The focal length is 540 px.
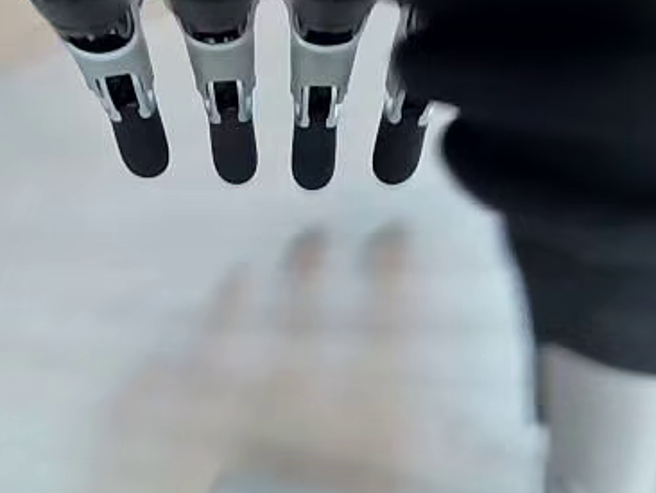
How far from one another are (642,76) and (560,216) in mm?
15

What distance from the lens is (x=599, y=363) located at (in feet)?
0.210

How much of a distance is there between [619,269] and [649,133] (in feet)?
0.049

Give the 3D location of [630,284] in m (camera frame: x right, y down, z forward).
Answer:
(0.031, 0.004, 0.058)

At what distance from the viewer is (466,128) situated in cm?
6.3

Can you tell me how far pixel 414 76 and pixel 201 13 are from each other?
67 mm

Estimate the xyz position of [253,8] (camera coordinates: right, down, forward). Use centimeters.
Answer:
(-1.7, -5.5, 12.7)

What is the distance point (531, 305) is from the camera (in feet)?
0.227

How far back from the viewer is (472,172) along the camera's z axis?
0.210ft

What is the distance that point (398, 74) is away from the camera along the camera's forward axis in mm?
68

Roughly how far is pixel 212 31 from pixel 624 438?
11.4 centimetres

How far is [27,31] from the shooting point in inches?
22.00

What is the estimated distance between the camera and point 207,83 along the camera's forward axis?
15.5 cm

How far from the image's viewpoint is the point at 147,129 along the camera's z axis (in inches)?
6.13

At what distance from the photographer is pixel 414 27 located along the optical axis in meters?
0.064

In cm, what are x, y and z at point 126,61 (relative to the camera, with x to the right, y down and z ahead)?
(-5.1, -4.6, 13.7)
